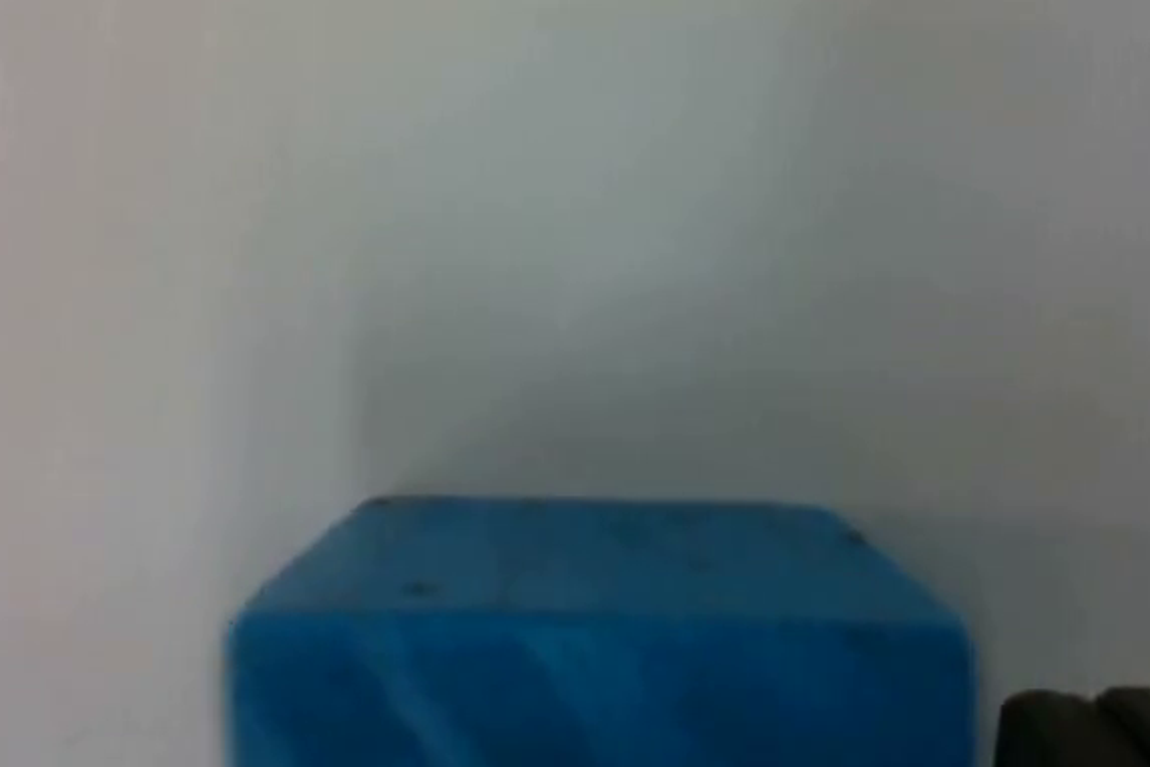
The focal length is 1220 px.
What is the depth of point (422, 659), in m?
0.08
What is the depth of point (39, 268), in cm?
13.1
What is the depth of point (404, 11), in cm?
12.8
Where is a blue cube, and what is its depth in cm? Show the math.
Pixel: (599, 705)
Opposite edges: (227, 697), (974, 697)
Size in the image = 974 - 227 = 747 px
Real size ≈ 5.0 cm
Depth = focal length × real size / size in the image = 1220 × 5.0 / 747 = 8.2 cm
